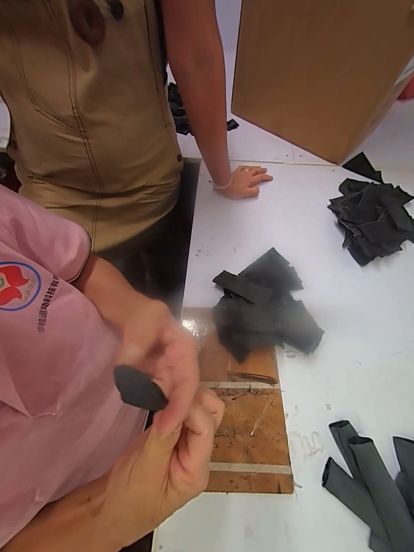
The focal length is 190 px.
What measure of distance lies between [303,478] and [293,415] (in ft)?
0.26

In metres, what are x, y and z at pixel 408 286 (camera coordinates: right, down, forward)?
(0.472, 0.024, 0.434)

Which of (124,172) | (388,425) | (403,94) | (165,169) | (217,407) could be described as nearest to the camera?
(217,407)

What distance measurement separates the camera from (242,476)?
10.77 inches

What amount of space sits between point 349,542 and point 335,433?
122 millimetres

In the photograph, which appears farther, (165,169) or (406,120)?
(406,120)

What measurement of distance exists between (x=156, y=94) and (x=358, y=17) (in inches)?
17.40

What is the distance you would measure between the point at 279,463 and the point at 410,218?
2.038 feet

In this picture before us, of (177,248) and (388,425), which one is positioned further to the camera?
(177,248)

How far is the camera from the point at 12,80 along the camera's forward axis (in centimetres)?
30.1

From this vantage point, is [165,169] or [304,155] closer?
[165,169]

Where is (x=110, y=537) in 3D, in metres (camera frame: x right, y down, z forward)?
(-0.067, 0.182, 0.129)

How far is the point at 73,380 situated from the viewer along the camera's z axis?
20.3cm

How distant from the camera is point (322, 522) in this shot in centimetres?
26.5

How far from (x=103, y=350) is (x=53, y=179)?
1.483 feet

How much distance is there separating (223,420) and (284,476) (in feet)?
0.36

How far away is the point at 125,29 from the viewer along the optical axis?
26.3cm

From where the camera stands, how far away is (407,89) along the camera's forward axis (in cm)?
67.7

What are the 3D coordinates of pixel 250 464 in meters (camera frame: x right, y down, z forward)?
(0.065, 0.284, 0.280)

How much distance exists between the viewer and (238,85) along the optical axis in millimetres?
576

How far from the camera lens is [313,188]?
0.54 metres

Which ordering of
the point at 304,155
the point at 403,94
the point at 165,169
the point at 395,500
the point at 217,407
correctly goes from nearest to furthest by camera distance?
the point at 217,407 → the point at 395,500 → the point at 165,169 → the point at 304,155 → the point at 403,94

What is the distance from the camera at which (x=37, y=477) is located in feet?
0.55
